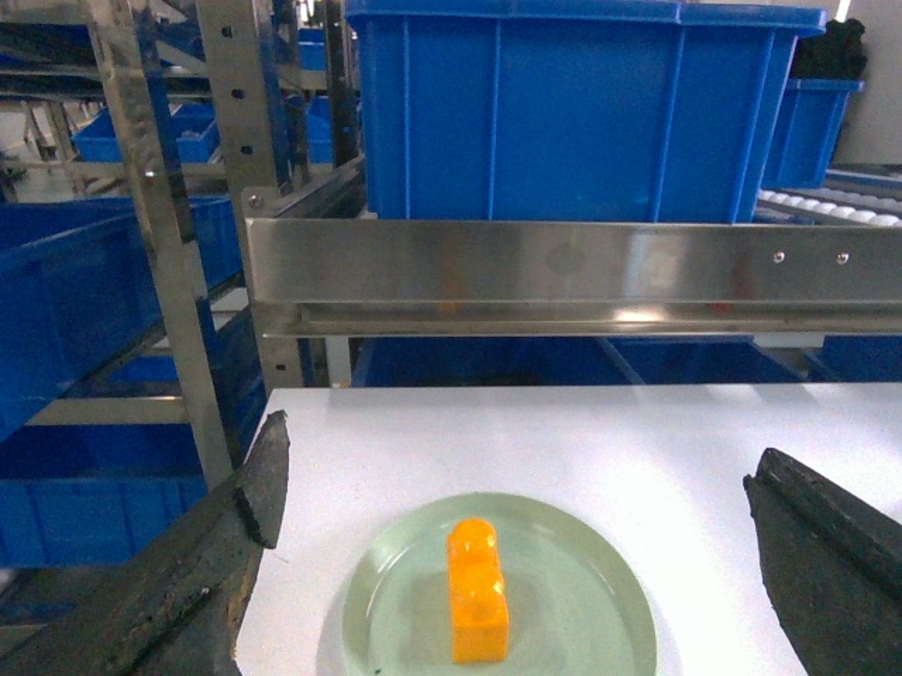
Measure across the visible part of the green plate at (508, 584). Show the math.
Actual size ≈ 17.9 cm
Opposite edges: (350, 584), (637, 584)
Size in the image = 637 - 350 = 287 px
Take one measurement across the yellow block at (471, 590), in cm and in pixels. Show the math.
Actual size ≈ 2.9 cm
Opposite edges: (450, 592), (504, 589)
Size in the image = √((504 - 450)² + (592 - 589)²) = 54 px
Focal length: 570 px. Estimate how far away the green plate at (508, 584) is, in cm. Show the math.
Distance = focal length × actual size / size in the image = 570 × 17.9 / 287 = 35.6 cm
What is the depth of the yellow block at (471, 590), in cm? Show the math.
Distance = focal length × actual size / size in the image = 570 × 2.9 / 54 = 30.6 cm
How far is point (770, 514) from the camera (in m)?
0.10
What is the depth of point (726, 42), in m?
0.42
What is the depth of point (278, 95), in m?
0.55
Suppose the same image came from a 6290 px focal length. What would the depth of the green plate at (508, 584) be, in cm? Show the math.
Distance = focal length × actual size / size in the image = 6290 × 17.9 / 287 = 392.3 cm
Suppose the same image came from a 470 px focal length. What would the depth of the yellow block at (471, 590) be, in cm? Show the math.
Distance = focal length × actual size / size in the image = 470 × 2.9 / 54 = 25.2 cm
